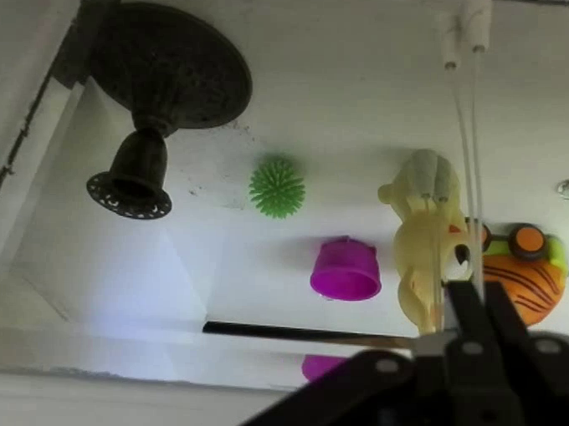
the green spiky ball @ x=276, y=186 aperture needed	36mm
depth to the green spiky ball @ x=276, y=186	404mm
